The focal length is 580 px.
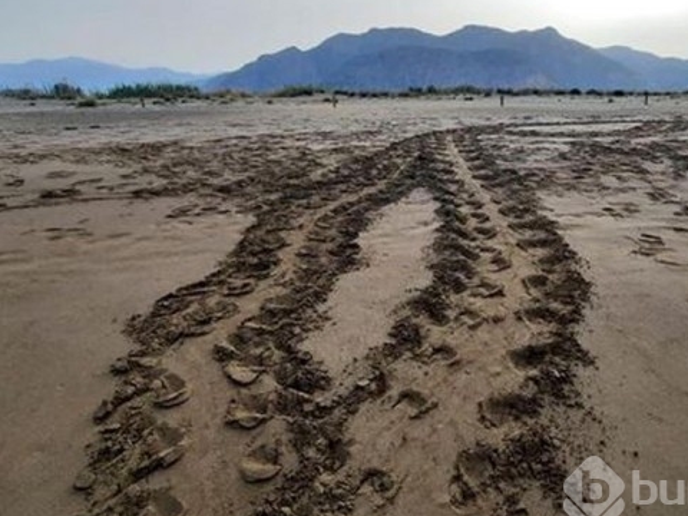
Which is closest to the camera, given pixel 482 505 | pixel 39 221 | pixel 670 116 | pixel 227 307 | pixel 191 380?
pixel 482 505

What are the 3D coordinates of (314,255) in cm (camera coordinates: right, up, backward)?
(-24, 2, -512)

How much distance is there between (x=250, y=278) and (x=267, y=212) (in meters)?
2.03

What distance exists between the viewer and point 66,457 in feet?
8.82

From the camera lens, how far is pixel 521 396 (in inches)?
113

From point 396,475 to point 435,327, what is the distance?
1375 millimetres

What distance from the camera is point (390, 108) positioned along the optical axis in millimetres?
23888

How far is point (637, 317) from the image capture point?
3.60 m

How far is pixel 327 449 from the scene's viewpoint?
2.61 metres

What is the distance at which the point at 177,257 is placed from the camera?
205 inches

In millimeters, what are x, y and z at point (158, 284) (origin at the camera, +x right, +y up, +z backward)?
(-1371, -200, -4605)

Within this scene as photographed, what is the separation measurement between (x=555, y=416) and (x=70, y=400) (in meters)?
2.40

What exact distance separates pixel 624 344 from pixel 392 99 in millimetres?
29694

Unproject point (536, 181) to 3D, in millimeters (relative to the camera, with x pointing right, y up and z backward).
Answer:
(2651, 1058, -7782)

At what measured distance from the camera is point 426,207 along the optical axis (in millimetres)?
6640

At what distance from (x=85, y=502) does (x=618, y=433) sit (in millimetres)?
2265

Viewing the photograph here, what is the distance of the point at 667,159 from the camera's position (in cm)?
934

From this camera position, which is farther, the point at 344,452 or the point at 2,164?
the point at 2,164

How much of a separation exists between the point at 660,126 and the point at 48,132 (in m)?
16.0

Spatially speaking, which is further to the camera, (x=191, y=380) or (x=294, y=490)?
(x=191, y=380)

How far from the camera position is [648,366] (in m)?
3.05

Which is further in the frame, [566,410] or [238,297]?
[238,297]

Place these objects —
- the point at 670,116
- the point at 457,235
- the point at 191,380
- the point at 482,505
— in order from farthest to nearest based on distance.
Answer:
the point at 670,116 > the point at 457,235 > the point at 191,380 > the point at 482,505
